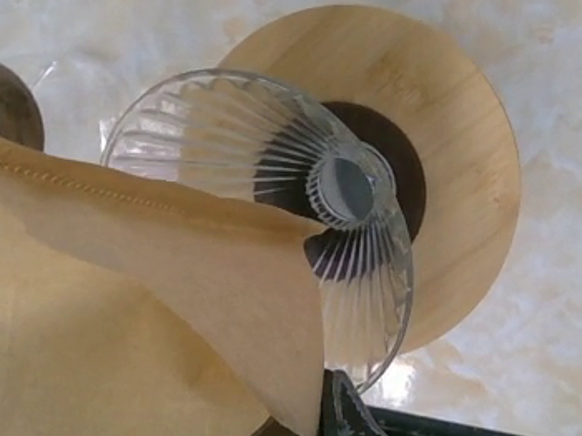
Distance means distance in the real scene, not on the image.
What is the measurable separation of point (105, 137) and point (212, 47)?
90 mm

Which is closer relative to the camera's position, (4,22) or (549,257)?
(549,257)

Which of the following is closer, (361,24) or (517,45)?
(361,24)

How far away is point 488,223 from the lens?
0.21m

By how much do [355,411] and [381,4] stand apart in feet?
0.93

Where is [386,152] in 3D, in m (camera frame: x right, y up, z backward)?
(0.031, 0.021, -0.215)

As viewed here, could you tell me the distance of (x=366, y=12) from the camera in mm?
212

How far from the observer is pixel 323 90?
220 millimetres

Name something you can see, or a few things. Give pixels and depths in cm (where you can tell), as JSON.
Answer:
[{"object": "brown paper coffee filter", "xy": [107, 338], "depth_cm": 16.1}, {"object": "glass dripper", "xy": [364, 245]}, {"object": "round wooden collar", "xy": [458, 105], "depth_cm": 20.5}]

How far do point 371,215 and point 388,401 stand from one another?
0.19 meters

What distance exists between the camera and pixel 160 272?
4.95 inches

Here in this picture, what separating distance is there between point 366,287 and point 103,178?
0.382ft

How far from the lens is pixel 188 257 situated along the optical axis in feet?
0.42

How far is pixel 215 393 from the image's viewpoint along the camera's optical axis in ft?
0.52

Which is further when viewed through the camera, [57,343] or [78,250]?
[57,343]

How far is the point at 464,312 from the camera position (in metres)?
0.21

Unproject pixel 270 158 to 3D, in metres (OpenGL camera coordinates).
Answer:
(-0.007, 0.020, -0.231)

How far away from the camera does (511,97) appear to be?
333 mm
